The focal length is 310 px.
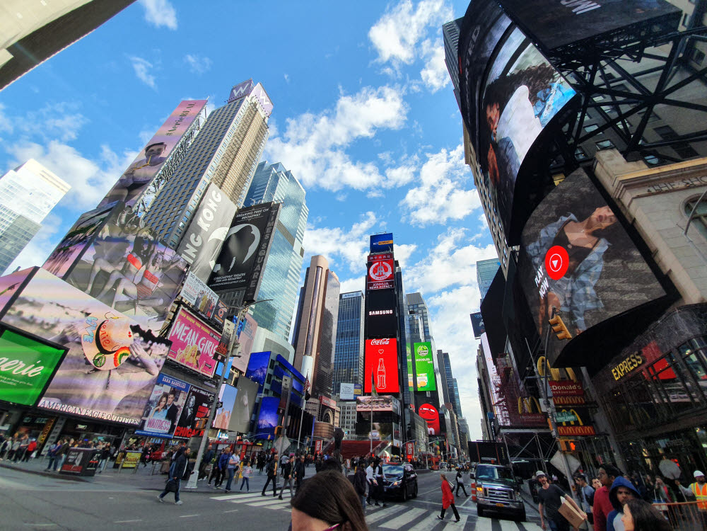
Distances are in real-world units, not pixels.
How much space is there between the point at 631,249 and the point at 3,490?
2619 cm

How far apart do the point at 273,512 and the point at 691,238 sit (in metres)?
21.7

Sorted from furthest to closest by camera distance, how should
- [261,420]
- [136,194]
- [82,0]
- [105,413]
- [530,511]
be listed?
[261,420], [136,194], [105,413], [530,511], [82,0]

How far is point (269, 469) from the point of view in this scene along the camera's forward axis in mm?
16562

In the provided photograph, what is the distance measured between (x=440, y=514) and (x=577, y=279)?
47.9ft

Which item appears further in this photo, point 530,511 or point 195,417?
point 195,417

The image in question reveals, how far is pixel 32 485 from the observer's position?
34.1 feet

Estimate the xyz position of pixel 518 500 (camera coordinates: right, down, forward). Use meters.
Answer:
(6.94, 9.88, 13.12)

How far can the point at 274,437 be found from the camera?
6656 centimetres

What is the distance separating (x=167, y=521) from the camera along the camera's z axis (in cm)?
785

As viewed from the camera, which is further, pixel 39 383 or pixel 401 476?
pixel 39 383

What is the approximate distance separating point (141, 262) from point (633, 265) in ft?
144

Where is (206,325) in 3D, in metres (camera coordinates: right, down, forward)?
(-21.45, 8.73, 45.62)

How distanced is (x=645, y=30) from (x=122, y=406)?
53.9m

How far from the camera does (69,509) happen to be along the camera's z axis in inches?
302

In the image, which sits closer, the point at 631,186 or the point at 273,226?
the point at 631,186

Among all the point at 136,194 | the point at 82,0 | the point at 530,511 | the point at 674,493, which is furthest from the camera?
the point at 136,194

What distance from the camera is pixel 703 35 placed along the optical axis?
21.6m

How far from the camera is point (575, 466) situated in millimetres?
11422

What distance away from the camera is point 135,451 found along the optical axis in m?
23.0

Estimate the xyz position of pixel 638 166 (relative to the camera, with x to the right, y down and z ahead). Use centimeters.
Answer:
(1670, -581, 1827)

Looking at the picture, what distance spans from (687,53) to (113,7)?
37203 millimetres

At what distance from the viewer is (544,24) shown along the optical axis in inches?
1006
